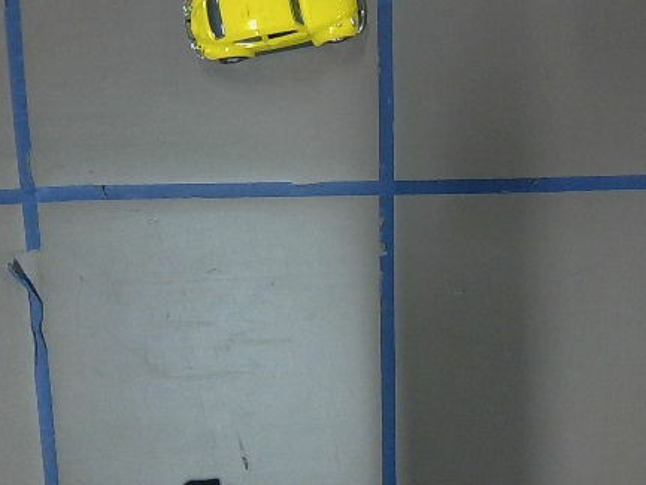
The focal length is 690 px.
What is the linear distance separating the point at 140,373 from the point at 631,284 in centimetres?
35.1

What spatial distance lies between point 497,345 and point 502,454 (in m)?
0.081

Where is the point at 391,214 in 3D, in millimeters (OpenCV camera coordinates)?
(47, -19, 473)

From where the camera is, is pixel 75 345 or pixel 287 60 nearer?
pixel 287 60

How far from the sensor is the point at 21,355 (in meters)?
0.502

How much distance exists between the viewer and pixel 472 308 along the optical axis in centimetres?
47.8

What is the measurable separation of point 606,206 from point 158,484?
37.4 cm

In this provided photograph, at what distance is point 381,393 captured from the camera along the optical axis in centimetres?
49.0

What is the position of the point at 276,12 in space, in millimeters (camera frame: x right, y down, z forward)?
(-28, -141, 429)

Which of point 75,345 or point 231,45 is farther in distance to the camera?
point 75,345

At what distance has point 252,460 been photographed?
50.2 cm

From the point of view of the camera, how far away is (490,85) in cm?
45.8

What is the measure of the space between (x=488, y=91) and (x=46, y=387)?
37.0 cm

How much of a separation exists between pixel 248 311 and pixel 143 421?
0.111 metres

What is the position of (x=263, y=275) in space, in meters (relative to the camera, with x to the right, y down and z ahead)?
(-0.041, 0.023, 0.484)

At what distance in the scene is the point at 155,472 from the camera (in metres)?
0.508

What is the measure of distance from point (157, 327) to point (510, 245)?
253 millimetres

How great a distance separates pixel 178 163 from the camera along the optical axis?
47.7 centimetres

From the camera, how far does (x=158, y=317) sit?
492mm

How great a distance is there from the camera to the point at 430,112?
0.463 m

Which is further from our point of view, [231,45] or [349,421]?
[349,421]
